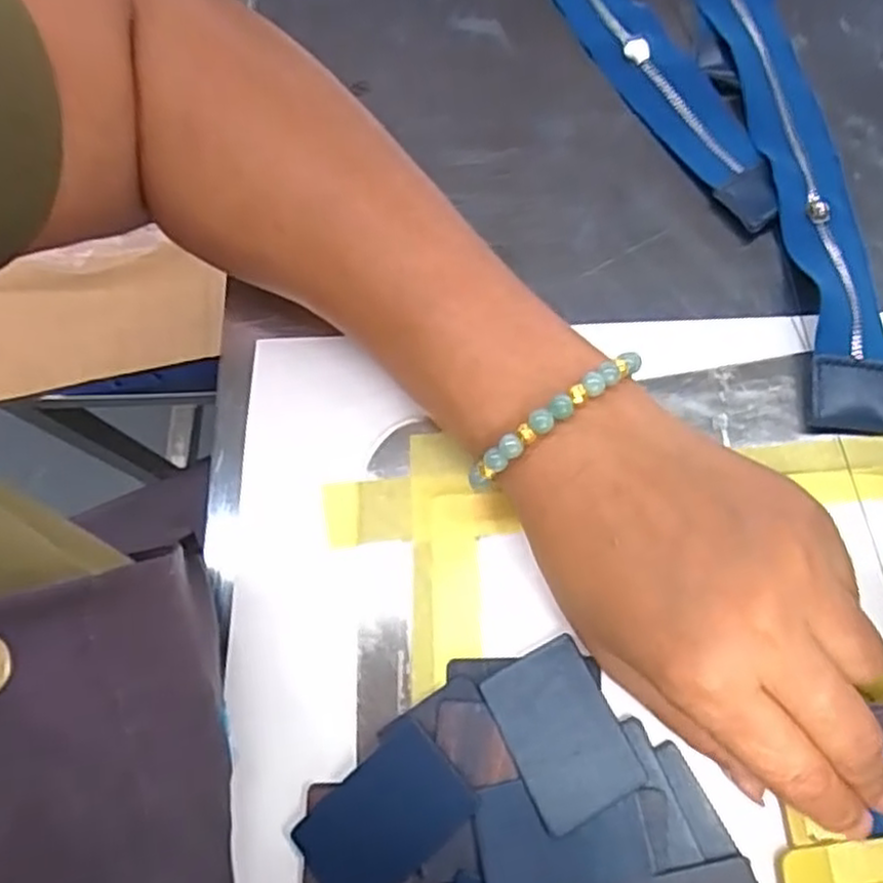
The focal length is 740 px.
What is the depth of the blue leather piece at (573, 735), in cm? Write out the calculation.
Endpoints: (520, 657), (603, 811)
Actual size ≈ 5.6 cm
Size in pixels = sqrt((603 - 520)^2 + (811 - 657)^2) = 175 px
Distance from the camera = focal length * actual size / size in pixels = 740 * 5.6 / 175 = 23.7 cm
